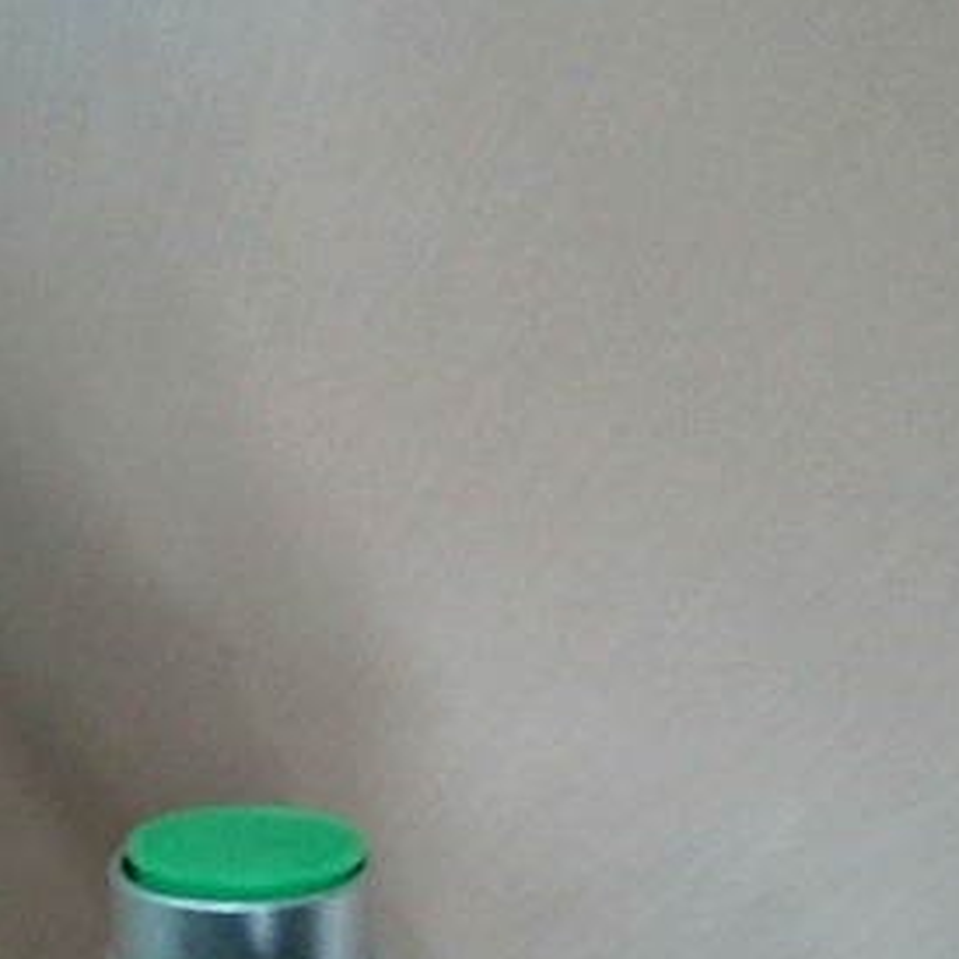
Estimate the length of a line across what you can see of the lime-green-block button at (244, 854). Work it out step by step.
Physical size ≈ 2.4 cm
Edges: (127, 854), (365, 854)
Size in the image = 365 - 127 = 238 px
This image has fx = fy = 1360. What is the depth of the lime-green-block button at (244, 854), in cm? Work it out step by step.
Distance = focal length * physical size / size in the image = 1360 * 2.4 / 238 = 13.7 cm
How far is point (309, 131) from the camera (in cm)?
17.9
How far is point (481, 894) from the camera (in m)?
0.20
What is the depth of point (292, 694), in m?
0.19
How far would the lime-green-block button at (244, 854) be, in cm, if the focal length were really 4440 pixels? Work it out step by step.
Distance = focal length * physical size / size in the image = 4440 * 2.4 / 238 = 44.8 cm
